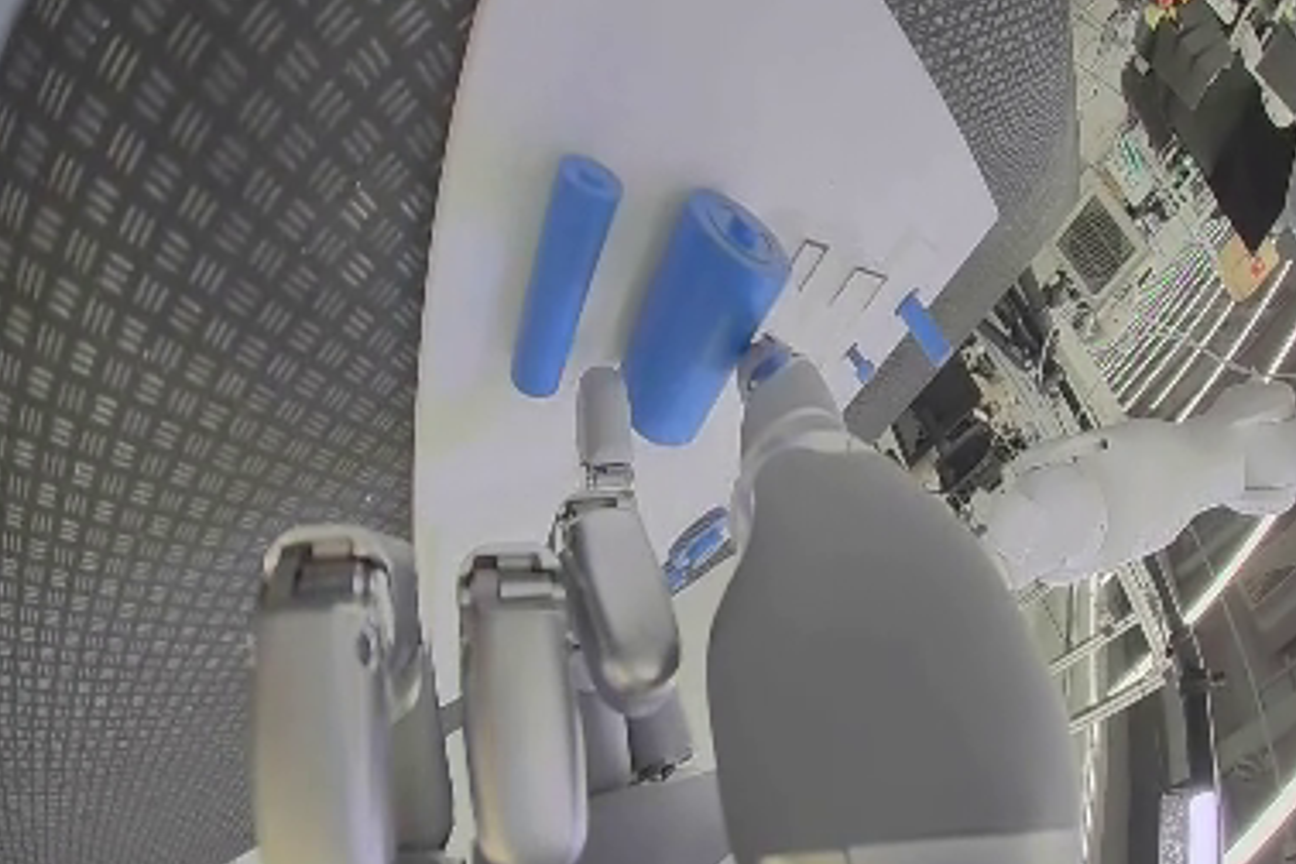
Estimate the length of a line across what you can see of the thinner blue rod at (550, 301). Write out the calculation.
Physical span ≈ 5.0 cm
Edge pixels: (522, 393), (595, 161)
Span in pixels = √((595 − 522)² + (393 − 161)²) = 243 px
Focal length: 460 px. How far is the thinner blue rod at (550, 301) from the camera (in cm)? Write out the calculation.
Distance = focal length × physical span / span in pixels = 460 × 5.0 / 243 = 9.5 cm
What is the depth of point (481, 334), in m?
0.11
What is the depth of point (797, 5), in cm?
8.8
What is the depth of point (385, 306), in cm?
8.7
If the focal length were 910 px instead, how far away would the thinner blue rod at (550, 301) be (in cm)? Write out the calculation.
Distance = focal length × physical span / span in pixels = 910 × 5.0 / 243 = 18.7 cm
